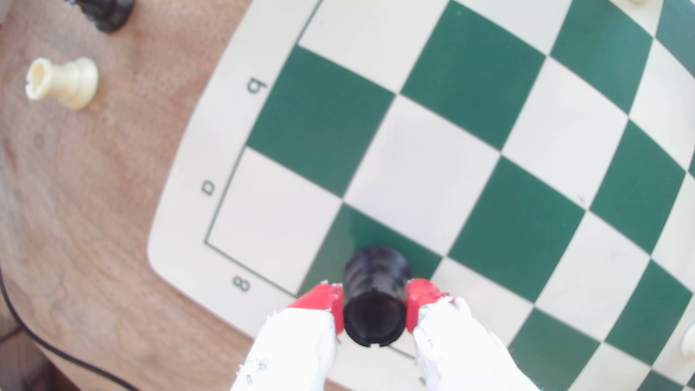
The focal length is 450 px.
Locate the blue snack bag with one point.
I can't tell, because I don't see any blue snack bag.
Please tell me the depth of the point at column 93, row 98 as seen from the camera. (in centimetres)
Approx. 14.2 cm
Please compare the black rook and the point at column 673, row 252 and say which is nearer to the camera.
The black rook
